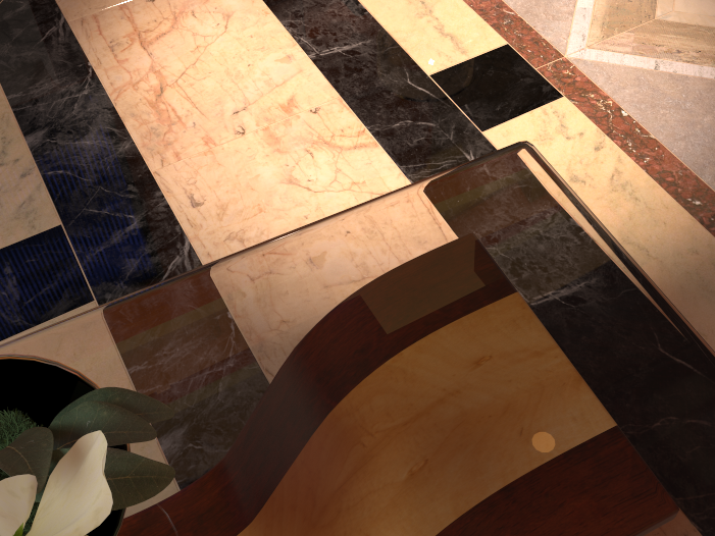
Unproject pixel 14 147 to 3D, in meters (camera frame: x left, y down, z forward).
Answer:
(0.82, -0.29, 2.16)

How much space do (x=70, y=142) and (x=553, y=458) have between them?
4.93ft

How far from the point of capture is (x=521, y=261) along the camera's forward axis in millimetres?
1292

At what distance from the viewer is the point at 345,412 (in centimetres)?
116

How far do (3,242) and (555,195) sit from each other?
49.0 inches

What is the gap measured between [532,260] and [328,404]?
1.19 feet

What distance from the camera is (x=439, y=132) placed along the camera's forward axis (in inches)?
84.3

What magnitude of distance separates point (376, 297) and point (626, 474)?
0.40 m

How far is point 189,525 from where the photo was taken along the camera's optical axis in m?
1.08

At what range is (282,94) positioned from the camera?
224 centimetres

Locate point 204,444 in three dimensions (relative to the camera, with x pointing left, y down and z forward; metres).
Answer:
(0.19, 0.22, 1.14)

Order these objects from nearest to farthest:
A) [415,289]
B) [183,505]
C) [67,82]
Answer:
1. [183,505]
2. [415,289]
3. [67,82]

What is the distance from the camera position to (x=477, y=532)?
3.48ft

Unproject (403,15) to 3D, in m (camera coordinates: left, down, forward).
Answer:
(-0.12, -0.69, 2.42)

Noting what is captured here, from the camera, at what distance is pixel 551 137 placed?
6.96 feet

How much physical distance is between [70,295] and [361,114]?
80 centimetres

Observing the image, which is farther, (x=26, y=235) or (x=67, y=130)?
(x=67, y=130)

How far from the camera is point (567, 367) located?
119cm

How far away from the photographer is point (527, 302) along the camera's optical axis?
4.10ft

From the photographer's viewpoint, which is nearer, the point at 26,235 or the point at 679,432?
the point at 679,432

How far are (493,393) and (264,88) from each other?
1317 millimetres

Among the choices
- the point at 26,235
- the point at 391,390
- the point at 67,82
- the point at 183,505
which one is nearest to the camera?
the point at 183,505

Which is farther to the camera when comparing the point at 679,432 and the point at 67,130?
the point at 67,130
